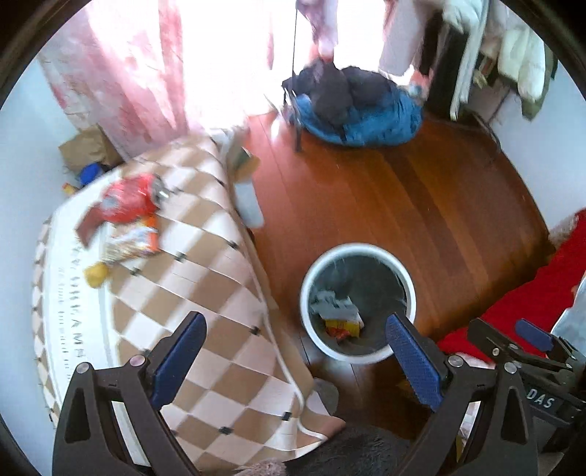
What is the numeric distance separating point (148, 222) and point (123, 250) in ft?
0.196

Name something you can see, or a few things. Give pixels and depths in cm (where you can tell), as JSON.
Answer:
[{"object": "dark flat scrap", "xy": [86, 229]}, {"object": "red crushed can", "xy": [126, 201], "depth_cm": 25.8}, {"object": "orange-and-white snack packet", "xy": [130, 244], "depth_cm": 25.5}, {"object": "checkered tablecloth", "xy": [205, 286], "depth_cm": 26.8}]

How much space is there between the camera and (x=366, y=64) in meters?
0.790

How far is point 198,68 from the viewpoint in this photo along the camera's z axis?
0.591 metres

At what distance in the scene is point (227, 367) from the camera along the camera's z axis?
0.232 metres

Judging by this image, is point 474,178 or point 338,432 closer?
point 338,432

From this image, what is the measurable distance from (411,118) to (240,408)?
3.752 feet

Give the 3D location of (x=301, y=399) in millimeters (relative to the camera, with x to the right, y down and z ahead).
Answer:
(10, 200, 248)

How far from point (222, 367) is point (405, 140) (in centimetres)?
112.4

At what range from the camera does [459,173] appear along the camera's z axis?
0.928 m

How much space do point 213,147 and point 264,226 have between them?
0.435 meters

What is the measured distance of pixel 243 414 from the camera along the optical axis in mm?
209

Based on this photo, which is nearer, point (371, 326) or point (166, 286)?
point (166, 286)

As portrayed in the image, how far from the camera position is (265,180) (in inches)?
34.25

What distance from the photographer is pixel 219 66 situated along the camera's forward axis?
0.622m

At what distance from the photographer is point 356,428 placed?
0.820 ft

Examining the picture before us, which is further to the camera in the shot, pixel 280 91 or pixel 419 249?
pixel 280 91

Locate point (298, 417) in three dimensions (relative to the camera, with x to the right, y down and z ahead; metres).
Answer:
(0.006, 0.225, 0.236)
